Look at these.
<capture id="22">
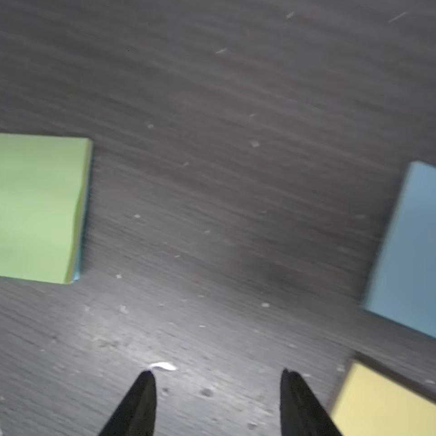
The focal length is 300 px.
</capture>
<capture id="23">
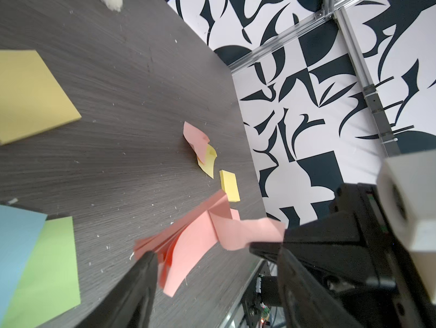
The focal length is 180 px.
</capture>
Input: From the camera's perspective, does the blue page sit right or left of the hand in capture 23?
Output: left
